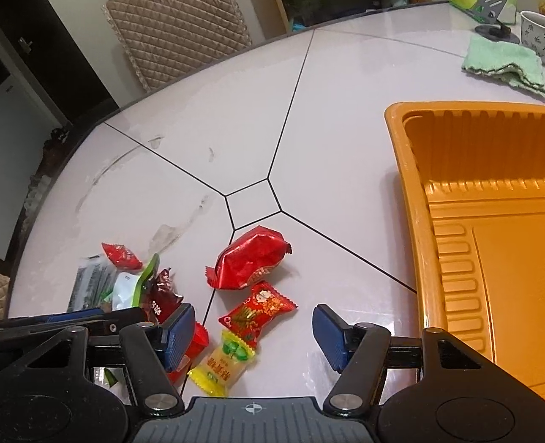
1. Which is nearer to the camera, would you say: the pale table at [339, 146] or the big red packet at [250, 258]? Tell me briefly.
It looks like the big red packet is nearer.
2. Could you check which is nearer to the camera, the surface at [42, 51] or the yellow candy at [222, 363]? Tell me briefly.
The yellow candy at [222, 363] is the nearer one.
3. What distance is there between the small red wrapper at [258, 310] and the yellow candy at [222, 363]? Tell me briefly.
roughly 4.4 cm
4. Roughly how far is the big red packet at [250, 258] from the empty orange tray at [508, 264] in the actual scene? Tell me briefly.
It comes to 19.7 cm.
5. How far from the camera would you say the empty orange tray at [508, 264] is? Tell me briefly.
About 18.7 cm.
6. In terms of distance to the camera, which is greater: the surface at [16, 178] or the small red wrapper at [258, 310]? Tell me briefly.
The surface at [16, 178] lies farther out.
